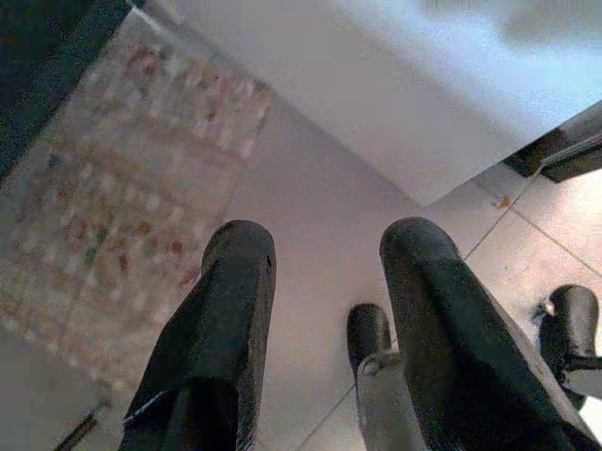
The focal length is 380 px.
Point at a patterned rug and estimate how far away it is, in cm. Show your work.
Pixel: (122, 188)
Edge pixels: (34, 341), (206, 56)
Span in pixels = √((206 - 34)² + (341 - 56)²) = 333 px
Physical span ≈ 61.7 cm
Distance = focal length · physical span / span in pixels = 380 · 61.7 / 333 = 70.4 cm
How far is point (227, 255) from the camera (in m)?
0.080
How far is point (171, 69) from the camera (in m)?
0.699
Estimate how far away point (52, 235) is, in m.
0.717
